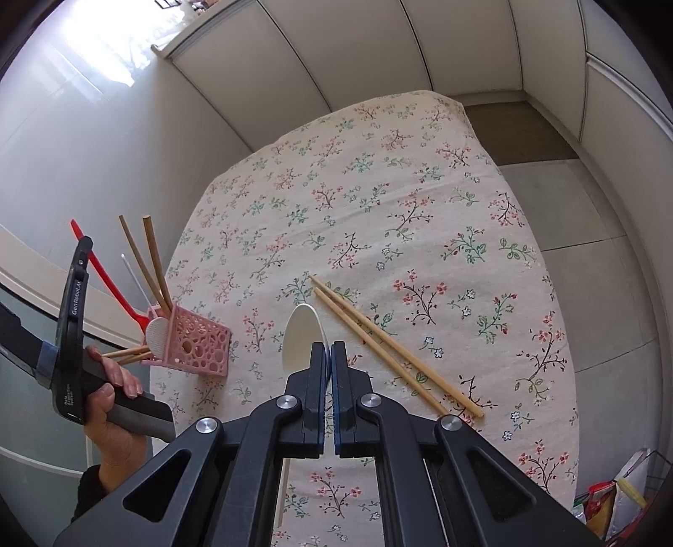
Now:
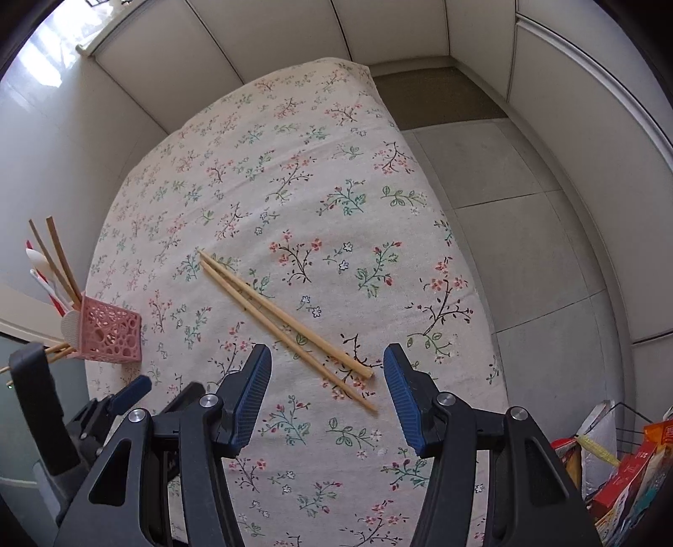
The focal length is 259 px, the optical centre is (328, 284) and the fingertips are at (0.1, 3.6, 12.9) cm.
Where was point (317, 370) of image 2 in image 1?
[434, 407]
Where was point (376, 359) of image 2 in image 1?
[487, 400]
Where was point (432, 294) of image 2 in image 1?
[539, 344]
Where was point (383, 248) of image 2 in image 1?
[502, 299]
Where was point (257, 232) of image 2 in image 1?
[379, 267]
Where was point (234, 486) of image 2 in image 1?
[317, 510]
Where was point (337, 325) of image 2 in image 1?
[457, 367]
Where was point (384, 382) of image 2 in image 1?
[492, 421]
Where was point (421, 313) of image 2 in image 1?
[528, 360]
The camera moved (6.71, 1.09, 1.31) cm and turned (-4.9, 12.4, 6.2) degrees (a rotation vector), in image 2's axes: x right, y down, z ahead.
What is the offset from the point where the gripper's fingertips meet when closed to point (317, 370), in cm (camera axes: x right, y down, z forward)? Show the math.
Match in image 1: (434, 407)
Lens distortion: too large to triangulate
Estimated depth ≈ 20.7 cm
Right of the camera ≈ -0.9 cm
Down from the camera ≈ 7.2 cm
From the fingertips = (right, down, depth) − fingertips = (-0.9, 7.2, 20.7) − (0.1, 3.6, 12.9) = (-1.0, 3.6, 7.8) cm
Is that point where the fingertips would close? no
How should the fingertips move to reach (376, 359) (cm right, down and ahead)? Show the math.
Match in image 1: (487, 400)
Lens distortion: too large to triangulate
Estimated depth ≈ 19.7 cm
Right of the camera ≈ 3.8 cm
Down from the camera ≈ 6.0 cm
From the fingertips = (right, down, depth) − fingertips = (3.8, 6.0, 19.7) − (0.1, 3.6, 12.9) = (3.7, 2.4, 6.8) cm
Is that point where the fingertips would close? no
